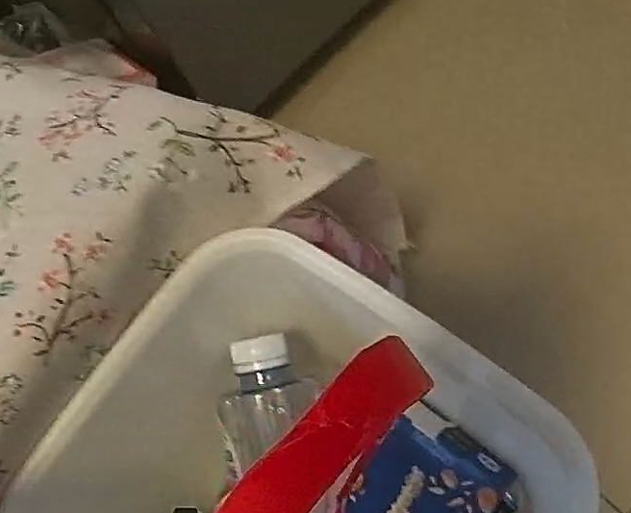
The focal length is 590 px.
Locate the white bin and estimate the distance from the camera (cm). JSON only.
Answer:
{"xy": [565, 459], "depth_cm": 20.7}

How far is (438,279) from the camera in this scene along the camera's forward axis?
1.760 feet

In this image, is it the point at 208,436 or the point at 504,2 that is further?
the point at 504,2

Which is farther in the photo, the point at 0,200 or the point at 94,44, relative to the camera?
the point at 94,44

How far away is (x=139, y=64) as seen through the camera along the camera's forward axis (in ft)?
1.830

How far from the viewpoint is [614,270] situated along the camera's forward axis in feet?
1.643

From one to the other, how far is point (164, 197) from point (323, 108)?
0.435 meters

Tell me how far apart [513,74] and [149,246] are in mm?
518

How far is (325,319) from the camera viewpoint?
1.037 feet

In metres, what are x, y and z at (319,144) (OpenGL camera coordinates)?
(0.003, 0.057, -0.297)

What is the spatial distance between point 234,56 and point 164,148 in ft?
1.114

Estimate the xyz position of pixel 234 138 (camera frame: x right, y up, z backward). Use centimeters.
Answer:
(-3.7, 5.7, -27.8)

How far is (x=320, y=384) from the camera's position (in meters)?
0.336

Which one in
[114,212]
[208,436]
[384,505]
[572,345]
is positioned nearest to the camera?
[114,212]

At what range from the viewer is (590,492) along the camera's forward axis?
0.197 meters

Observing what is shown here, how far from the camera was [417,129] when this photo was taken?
24.43 inches

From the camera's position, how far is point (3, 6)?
27.23 inches

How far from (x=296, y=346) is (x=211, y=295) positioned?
0.064 meters
